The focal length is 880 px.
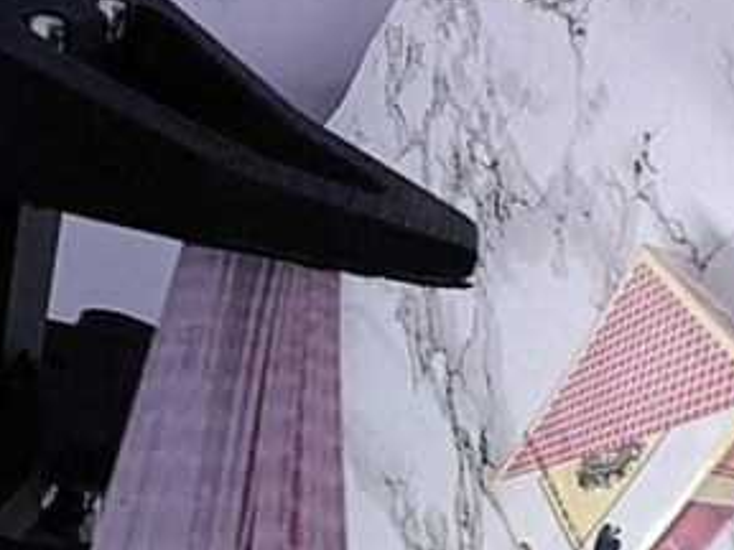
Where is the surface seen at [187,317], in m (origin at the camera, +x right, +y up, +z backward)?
(-0.020, -0.005, -0.098)

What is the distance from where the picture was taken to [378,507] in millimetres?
373

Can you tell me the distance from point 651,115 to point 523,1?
11.1cm

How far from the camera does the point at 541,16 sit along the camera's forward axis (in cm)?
34.6

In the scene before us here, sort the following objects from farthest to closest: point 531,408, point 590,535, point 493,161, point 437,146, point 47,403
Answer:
1. point 437,146
2. point 493,161
3. point 531,408
4. point 590,535
5. point 47,403

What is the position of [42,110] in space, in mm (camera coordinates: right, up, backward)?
(-36, 18, -92)

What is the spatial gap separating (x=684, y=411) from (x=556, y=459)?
50 millimetres

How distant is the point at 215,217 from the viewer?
100 mm

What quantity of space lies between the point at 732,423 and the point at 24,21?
6.79 inches

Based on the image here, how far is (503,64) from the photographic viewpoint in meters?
0.36

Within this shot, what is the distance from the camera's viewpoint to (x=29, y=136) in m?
0.09

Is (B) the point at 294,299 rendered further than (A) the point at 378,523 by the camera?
No

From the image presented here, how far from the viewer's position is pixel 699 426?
0.20 meters

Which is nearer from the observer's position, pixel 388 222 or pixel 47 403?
pixel 388 222

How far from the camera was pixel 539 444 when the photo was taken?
25.6 cm

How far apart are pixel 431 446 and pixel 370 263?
253 millimetres

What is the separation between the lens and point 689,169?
0.25 metres

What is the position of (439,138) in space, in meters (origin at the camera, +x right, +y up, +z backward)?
(0.034, 0.063, -0.407)

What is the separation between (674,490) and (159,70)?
0.514 ft

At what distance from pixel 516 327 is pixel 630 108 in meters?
0.09

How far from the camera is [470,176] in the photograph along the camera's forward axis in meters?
0.37

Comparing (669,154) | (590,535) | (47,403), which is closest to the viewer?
(47,403)

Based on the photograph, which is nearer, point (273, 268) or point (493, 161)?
point (273, 268)
